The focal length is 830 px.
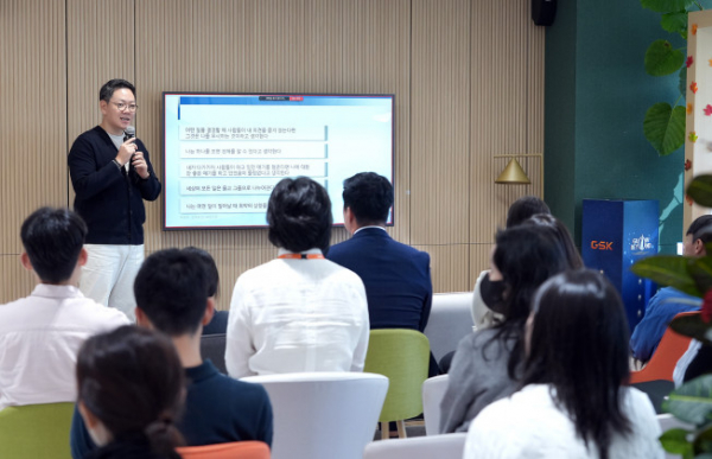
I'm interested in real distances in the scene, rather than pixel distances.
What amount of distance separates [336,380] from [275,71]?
4.33 m

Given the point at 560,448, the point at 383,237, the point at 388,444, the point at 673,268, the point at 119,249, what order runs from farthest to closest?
the point at 119,249 → the point at 383,237 → the point at 388,444 → the point at 560,448 → the point at 673,268

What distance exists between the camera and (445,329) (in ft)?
12.4

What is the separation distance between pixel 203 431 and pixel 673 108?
5.46 m

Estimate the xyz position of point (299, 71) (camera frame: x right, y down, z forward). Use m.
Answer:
(-0.43, -1.20, 6.29)

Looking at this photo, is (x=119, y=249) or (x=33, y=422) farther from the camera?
(x=119, y=249)

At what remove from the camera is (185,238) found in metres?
6.20

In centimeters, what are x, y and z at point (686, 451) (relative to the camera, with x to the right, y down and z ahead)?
(46, 31, 116)

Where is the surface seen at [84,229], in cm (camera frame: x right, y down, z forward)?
(-90, 0, 274)

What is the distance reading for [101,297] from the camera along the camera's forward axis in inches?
199

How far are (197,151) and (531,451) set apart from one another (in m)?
4.87

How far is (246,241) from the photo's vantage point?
20.7 feet

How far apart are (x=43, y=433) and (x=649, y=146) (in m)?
5.58

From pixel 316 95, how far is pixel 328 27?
56cm

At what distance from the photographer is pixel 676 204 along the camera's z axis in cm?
671

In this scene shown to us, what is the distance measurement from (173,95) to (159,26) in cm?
52

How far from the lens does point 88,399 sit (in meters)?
1.36

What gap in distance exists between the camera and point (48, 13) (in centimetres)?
581

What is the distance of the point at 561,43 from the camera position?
6582 millimetres

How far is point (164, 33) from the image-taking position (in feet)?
19.8

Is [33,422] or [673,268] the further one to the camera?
[33,422]

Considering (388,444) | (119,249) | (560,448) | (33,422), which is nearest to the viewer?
(560,448)

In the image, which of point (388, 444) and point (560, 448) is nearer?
point (560, 448)
